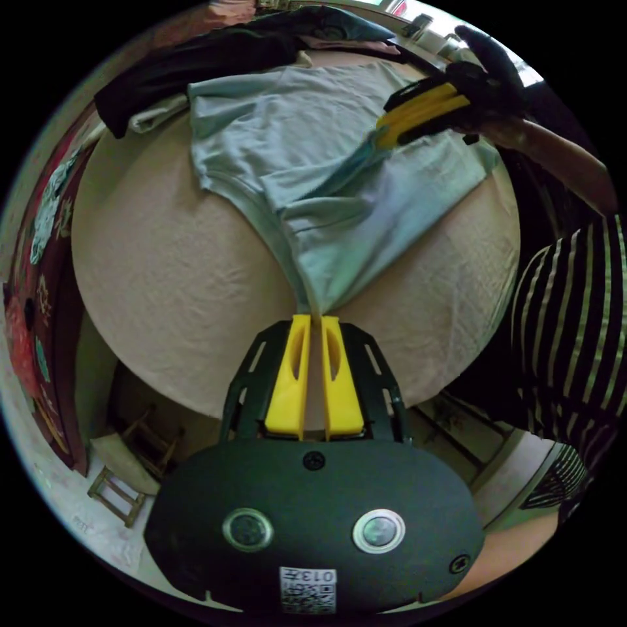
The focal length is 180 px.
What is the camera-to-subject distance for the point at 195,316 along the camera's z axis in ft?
0.54

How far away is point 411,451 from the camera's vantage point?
1.82 inches

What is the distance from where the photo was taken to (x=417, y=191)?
18.1 cm

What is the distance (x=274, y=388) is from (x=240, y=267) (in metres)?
0.13

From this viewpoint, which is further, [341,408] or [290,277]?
[290,277]

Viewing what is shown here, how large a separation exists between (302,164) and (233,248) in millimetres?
118

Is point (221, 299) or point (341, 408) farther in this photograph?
point (221, 299)

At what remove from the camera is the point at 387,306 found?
0.20 metres

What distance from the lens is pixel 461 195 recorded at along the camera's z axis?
0.19 m

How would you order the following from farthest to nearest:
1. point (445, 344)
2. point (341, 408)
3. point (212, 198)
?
point (445, 344) > point (212, 198) > point (341, 408)

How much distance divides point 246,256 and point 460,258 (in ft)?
0.91

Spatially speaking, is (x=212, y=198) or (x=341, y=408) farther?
(x=212, y=198)

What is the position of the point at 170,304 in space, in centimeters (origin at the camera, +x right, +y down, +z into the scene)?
(-15.5, -1.5, 15.7)

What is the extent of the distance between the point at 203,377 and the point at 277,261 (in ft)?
0.48

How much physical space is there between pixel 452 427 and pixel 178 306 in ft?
2.70

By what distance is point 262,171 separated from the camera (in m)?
0.15

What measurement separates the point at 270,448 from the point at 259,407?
2.0 cm

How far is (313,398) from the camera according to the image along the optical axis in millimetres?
194

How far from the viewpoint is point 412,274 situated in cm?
19.6

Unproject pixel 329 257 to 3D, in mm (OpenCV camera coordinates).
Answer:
(12, -59, 173)

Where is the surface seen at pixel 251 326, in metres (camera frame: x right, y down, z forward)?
(-0.065, 0.007, 0.174)

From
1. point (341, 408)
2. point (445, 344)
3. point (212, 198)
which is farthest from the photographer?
point (445, 344)

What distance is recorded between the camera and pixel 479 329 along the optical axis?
0.23 metres
